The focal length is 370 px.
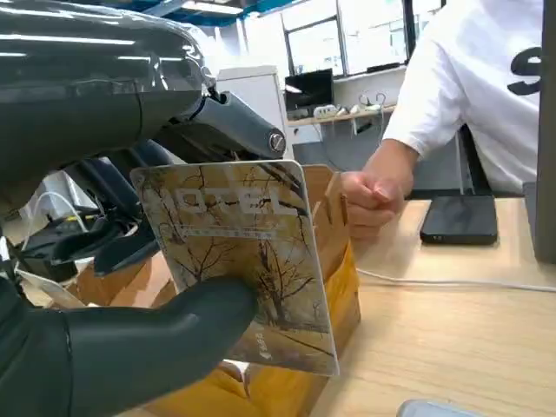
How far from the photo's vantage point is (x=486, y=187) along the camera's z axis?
772 mm

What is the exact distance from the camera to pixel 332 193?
277 mm

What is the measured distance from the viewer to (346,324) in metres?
0.293

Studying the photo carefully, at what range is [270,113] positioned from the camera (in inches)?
25.00

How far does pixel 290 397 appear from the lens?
0.216 meters

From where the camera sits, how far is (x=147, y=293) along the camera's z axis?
1.126 feet

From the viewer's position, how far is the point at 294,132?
2.989 meters
